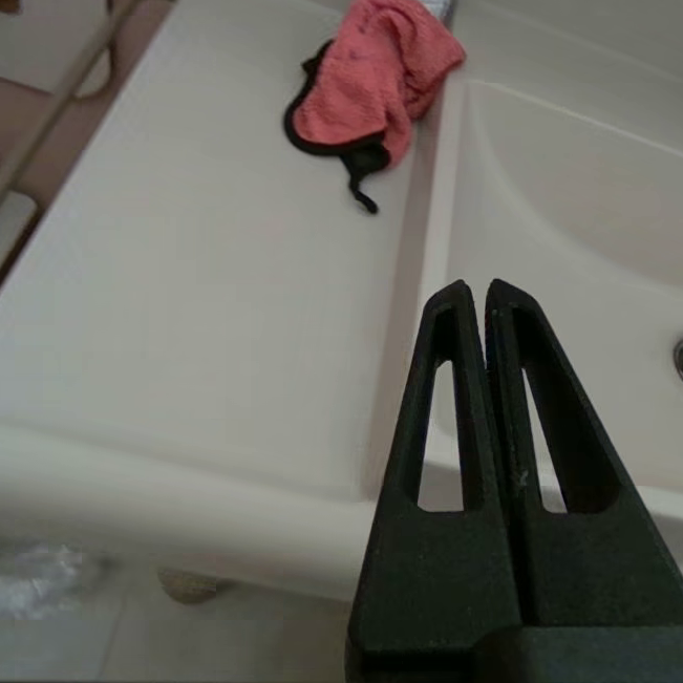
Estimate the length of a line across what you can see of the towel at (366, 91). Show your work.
True span ≈ 13.7 cm
Edges: (329, 157), (419, 0)
Apparent span = sqrt((419 - 329)^2 + (157 - 0)^2) = 181 px
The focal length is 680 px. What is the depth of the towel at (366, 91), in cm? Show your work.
Distance = focal length * true span / apparent span = 680 * 13.7 / 181 = 51.5 cm
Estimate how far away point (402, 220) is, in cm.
50.2
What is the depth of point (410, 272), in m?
0.43
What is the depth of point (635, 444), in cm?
51.7
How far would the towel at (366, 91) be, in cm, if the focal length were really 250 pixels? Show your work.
Distance = focal length * true span / apparent span = 250 * 13.7 / 181 = 18.9 cm
